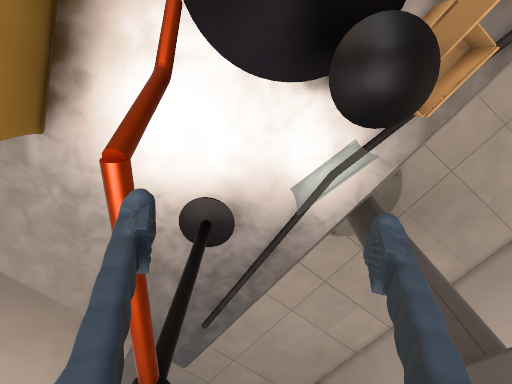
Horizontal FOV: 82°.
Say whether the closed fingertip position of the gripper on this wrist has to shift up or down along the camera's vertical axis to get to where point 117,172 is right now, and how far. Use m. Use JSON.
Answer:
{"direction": "up", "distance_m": 0.033}

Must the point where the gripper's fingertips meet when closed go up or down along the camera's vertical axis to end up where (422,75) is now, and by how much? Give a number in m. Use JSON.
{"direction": "up", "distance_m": 0.139}

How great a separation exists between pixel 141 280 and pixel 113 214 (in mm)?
64

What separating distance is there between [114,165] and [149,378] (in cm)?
21.5

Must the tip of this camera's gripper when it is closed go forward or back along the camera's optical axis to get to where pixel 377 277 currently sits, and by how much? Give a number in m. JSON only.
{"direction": "back", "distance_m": 0.032}

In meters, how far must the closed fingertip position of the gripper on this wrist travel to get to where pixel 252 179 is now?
0.421

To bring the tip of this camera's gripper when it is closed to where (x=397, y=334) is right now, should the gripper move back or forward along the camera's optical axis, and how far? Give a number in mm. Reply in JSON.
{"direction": "back", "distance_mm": 63}

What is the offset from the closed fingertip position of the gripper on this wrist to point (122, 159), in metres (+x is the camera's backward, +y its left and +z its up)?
(-0.028, 0.097, 0.042)

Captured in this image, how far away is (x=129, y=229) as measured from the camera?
5.16 inches

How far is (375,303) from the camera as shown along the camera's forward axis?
1.820 metres

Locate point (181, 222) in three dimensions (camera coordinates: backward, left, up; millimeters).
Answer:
(-625, 159, -65)

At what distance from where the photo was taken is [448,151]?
1436 mm

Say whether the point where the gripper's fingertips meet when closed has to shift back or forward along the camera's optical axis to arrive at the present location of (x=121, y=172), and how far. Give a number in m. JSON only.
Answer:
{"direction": "forward", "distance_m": 0.025}

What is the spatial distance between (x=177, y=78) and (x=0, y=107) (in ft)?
0.856

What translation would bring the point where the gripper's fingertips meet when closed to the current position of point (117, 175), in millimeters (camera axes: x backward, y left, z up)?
(-24, 99, 31)

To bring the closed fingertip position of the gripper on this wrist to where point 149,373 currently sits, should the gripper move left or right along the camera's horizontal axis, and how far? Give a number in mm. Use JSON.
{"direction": "left", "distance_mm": 106}

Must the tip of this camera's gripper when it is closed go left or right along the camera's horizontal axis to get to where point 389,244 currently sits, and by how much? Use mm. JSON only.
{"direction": "right", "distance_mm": 61}

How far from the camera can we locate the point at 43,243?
66.0cm

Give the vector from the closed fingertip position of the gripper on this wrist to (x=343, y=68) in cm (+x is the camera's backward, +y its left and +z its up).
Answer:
(-13.4, -8.8, 15.0)

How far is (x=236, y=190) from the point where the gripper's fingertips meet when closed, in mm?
432
